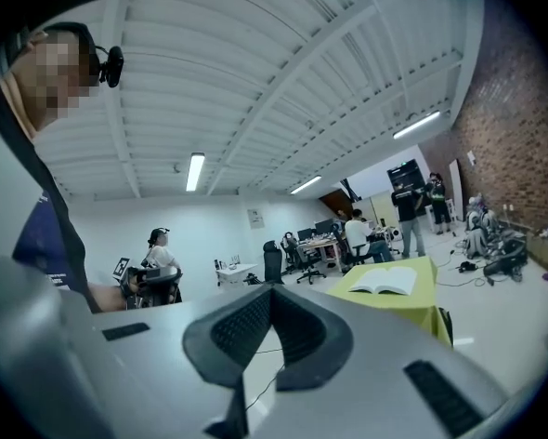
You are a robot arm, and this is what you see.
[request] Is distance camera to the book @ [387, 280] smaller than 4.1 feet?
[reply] Yes.
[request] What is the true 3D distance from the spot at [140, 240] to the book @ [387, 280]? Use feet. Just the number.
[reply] 13.3
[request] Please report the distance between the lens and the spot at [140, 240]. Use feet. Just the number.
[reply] 7.9
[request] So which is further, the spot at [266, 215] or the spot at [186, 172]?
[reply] spot at [266, 215]
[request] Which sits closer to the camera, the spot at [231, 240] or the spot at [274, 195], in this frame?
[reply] spot at [231, 240]
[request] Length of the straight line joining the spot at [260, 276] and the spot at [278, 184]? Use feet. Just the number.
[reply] 10.1
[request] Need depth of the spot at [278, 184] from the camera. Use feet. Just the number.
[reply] 15.8
